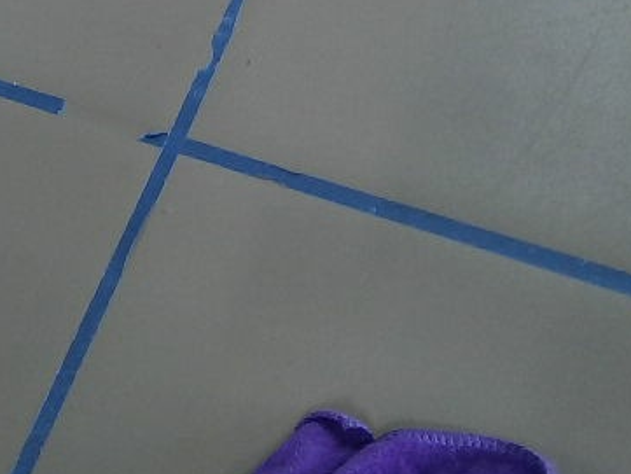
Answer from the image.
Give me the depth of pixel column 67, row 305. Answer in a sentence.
The camera is 399 mm from pixel column 67, row 305.
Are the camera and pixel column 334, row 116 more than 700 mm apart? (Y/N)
N
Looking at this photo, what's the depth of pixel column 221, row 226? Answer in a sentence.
The depth is 403 mm.
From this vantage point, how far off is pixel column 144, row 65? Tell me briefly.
Approximately 435 mm.
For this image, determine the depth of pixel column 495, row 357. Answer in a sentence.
The depth is 371 mm.
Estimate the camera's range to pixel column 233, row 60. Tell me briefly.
Maybe 429 mm.
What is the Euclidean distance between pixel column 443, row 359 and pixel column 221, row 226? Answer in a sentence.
The distance is about 123 mm.
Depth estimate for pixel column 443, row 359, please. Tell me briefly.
Roughly 373 mm.
